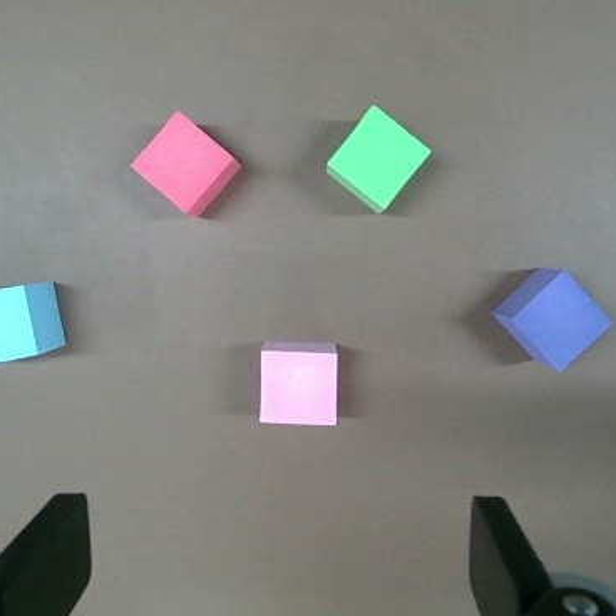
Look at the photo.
the purple block at 554,318 ahead of fingertips along the gripper's axis (metres)	0.366
the pink block at 186,164 ahead of fingertips along the gripper's axis (metres)	0.368
the green block at 379,156 ahead of fingertips along the gripper's axis (metres)	0.367
offset from gripper axis to the pink block at 186,164 (metres; count right and up as positive)	(-0.097, 0.129)
fingers-to-purple block at 554,318 vertical offset, tool frame (metres; count up as positive)	0.005
